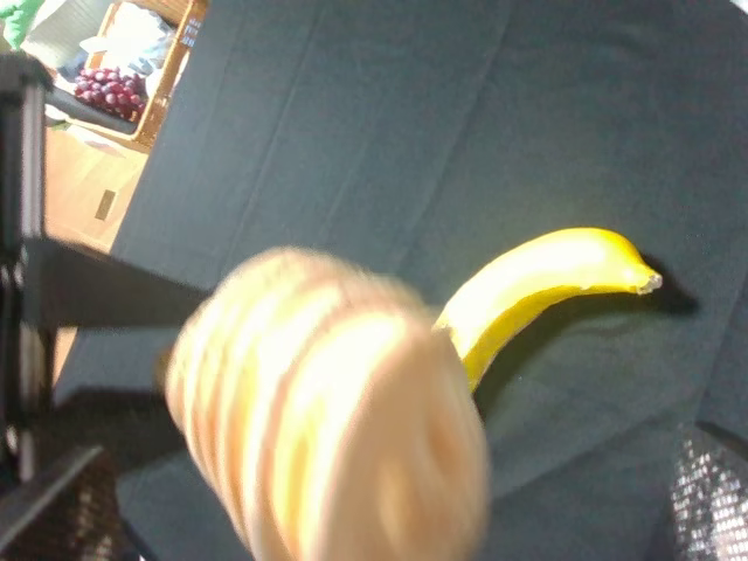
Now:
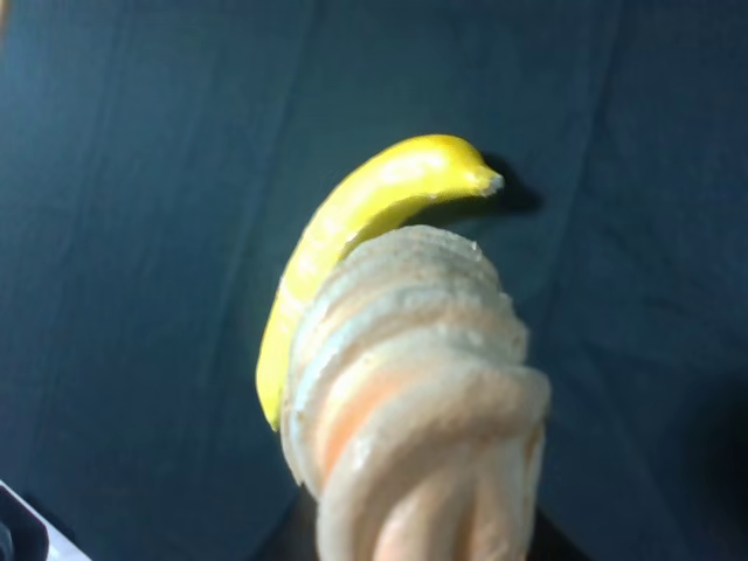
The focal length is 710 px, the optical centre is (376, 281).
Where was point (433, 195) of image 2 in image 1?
[584, 287]
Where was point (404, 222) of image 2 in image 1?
[550, 309]
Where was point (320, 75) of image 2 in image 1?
[477, 163]
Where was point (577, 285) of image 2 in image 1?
[733, 395]
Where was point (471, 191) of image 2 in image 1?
[627, 287]
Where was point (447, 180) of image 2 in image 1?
[602, 274]
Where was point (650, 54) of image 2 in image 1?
out of view
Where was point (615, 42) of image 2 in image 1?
out of view
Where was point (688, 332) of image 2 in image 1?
out of view
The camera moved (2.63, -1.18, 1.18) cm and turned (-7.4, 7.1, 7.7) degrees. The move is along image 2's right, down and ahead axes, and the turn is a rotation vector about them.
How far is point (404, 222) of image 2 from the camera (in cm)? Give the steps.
Match in image 1: (550, 309)
Lens distortion: small
With the camera's turn undone = (550, 309) rotated by (7.4, -7.1, -7.7) degrees = (456, 200)
Shift in x = 456 - 404 = 52 px
Pixels from centre = 456 - 376 = 80 px
Depth = (focal length * move right - pixels from centre * move ahead) / shift = (710 * 2.63 - 80 * 1.18) / 52 = (1867.3 - 94.4) / 52 = 1772.9 / 52 = 34.1 cm
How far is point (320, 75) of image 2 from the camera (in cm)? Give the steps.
Match in image 1: (477, 163)
Lens distortion: small
With the camera's turn undone = (477, 163) rotated by (7.4, -7.1, -7.7) degrees = (367, 61)
Shift in x = 367 - 320 = 47 px
Pixels from centre = 367 - 376 = -9 px
Depth = (focal length * move right - pixels from centre * move ahead) / shift = (710 * 2.63 - (-9) * 1.18) / 47 = (1867.3 - (-10.62)) / 47 = 1877.92 / 47 = 40.0 cm
